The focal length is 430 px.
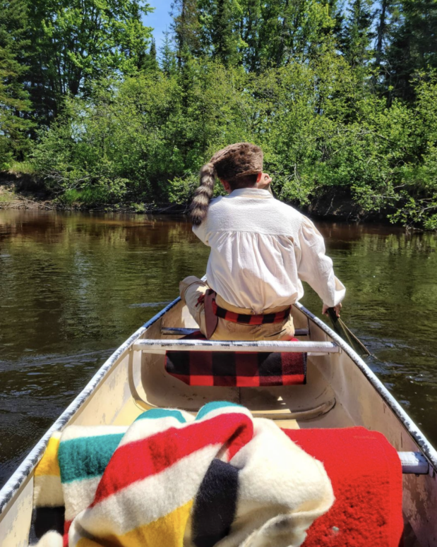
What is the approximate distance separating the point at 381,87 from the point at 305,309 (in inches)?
1111

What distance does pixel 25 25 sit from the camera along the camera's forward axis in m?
32.4

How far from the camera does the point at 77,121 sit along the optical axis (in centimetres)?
2772

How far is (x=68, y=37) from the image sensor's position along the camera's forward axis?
3384 cm

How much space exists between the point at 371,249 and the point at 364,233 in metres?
4.31

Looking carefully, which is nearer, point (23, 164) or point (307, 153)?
point (307, 153)

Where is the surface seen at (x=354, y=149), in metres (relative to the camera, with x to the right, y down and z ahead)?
(5.51, -5.03, 17.41)

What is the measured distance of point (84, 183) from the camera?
2639cm

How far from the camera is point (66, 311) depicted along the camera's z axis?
20.4 ft

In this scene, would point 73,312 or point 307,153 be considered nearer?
point 73,312

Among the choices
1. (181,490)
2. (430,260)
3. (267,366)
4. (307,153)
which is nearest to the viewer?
(181,490)

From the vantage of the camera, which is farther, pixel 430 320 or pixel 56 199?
pixel 56 199

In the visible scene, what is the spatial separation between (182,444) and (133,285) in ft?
22.4

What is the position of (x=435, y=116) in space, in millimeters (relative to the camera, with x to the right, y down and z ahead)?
(7863, -5711, 15602)

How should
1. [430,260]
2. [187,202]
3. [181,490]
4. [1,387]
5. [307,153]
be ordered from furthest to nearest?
[187,202] > [307,153] > [430,260] > [1,387] > [181,490]

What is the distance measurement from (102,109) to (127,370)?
27185 mm

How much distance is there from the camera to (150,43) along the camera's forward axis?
116 ft

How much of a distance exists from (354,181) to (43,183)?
2100cm

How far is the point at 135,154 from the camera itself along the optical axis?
25812 mm

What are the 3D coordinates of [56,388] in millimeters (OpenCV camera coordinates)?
(-1469, 1041, 3891)

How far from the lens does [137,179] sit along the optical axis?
2662 centimetres

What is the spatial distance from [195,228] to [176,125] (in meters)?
23.5

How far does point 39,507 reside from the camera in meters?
1.41
